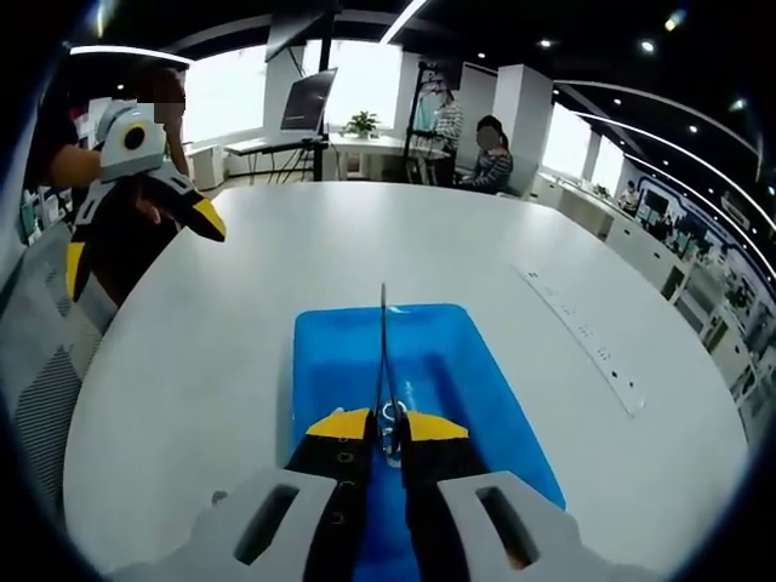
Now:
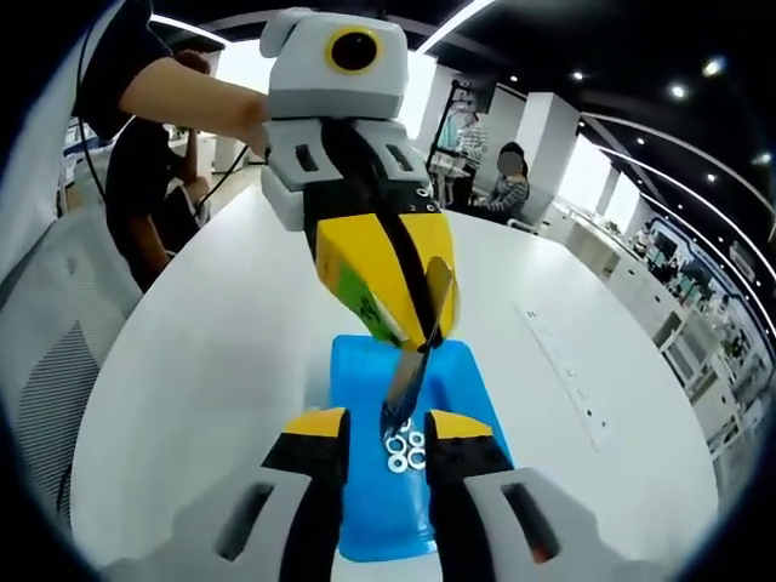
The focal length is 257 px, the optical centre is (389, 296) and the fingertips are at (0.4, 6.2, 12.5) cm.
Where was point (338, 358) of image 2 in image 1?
[306, 337]
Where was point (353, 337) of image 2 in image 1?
[321, 312]
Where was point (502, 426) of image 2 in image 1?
[517, 397]
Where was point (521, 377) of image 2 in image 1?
[533, 341]
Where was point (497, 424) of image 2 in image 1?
[512, 397]
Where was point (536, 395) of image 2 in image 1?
[553, 359]
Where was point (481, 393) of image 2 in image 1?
[488, 361]
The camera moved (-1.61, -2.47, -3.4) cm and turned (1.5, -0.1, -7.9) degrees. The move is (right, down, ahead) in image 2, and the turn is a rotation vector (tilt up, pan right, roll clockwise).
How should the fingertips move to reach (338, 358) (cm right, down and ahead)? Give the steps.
Match in image 1: (306, 337)
Lens distortion: small
With the camera's turn undone = (306, 337) rotated by (-1.5, 0.1, 7.9) degrees = (301, 332)
Parallax in x = 301 - 338 = -37 px
Pixels from centre = 301 - 389 = -88 px
Depth = (focal length × move right - pixels from centre × move ahead) / parallax = (257 × (-1.61) - (-88) × (-3.4)) / (-37) = (-413.77 - 299.2) / (-37) = -712.97 / (-37) = 19.3 cm
Right of the camera ≈ -3.9 cm
Down from the camera ≈ 4.8 cm
From the fingertips = (right, down, depth) - fingertips = (-3.9, 4.8, 19.3) - (0.4, 6.2, 12.5) = (-4.3, -1.4, 6.8) cm
Between the fingers? no
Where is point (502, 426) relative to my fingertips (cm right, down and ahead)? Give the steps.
Match in image 1: (517, 397)
Lens distortion: too large to triangulate
Estimated depth ≈ 21.7 cm
Right of the camera ≈ 11.5 cm
Down from the camera ≈ 13.2 cm
From the fingertips = (right, down, depth) - fingertips = (11.5, 13.2, 21.7) - (0.4, 6.2, 12.5) = (11.1, 7.0, 9.2) cm
Between the fingers? no
